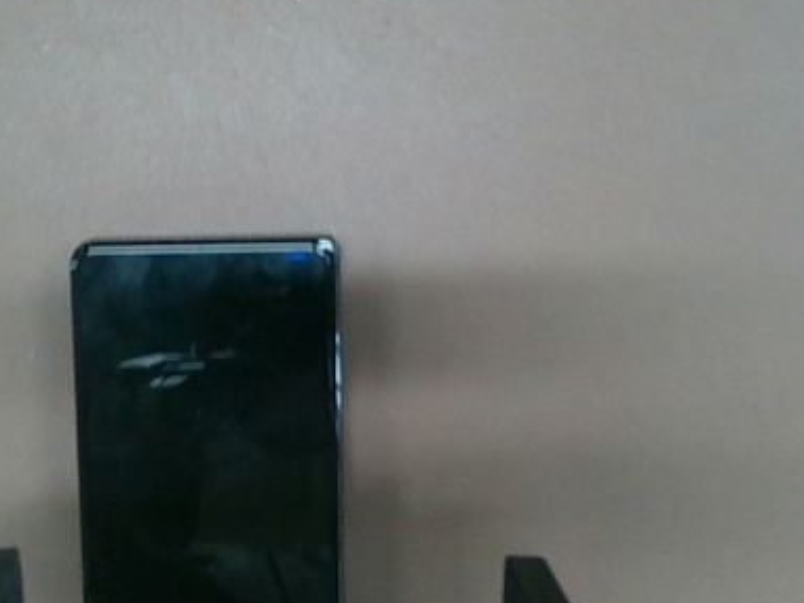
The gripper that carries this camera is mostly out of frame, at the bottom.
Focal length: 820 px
Robot, how far forward along the tool axis is the phone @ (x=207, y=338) from your fingertips?
Answer:
About 4.0 cm
Estimate the left/right move needed to align the gripper with the phone.
Answer:
1.7 cm to the left
How far should the fingers shift up or down, in the wrist frame, to be in line with the phone?
Answer:
4.1 cm up
